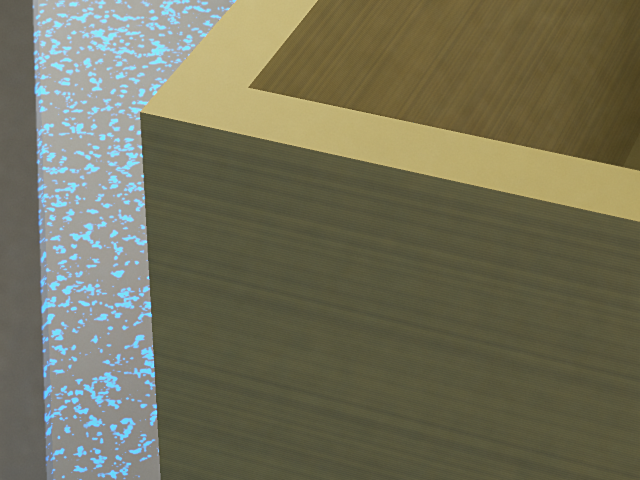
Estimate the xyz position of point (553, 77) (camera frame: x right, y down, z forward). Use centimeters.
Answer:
(6.6, -4.6, 59.3)

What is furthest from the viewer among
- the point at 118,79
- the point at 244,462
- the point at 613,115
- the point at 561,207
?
the point at 118,79

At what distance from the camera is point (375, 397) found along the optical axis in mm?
372

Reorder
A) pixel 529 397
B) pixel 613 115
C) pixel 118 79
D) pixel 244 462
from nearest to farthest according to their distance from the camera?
pixel 529 397 → pixel 244 462 → pixel 613 115 → pixel 118 79

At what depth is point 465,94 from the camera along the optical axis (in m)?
0.504

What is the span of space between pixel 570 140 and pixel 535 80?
0.219ft

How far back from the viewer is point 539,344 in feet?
1.152

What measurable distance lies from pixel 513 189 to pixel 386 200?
22mm

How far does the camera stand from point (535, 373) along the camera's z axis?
355mm

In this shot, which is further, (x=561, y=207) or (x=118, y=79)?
(x=118, y=79)

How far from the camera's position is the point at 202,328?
37.8 centimetres

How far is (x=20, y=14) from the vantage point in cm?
204.5

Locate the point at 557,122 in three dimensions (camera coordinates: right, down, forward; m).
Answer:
(0.069, -0.034, 0.611)

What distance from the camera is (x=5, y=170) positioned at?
1.825 metres

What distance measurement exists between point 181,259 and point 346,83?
0.062 metres

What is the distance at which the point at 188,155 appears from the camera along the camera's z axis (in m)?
0.357

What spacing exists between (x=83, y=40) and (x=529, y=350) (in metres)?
0.481

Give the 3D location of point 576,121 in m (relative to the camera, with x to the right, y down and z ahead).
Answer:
(0.078, -0.036, 0.637)

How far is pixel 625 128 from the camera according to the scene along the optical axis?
0.720 metres

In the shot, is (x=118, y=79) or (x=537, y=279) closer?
(x=537, y=279)

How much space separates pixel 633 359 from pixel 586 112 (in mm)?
311

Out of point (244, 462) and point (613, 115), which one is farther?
point (613, 115)

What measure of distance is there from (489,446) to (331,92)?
0.080m
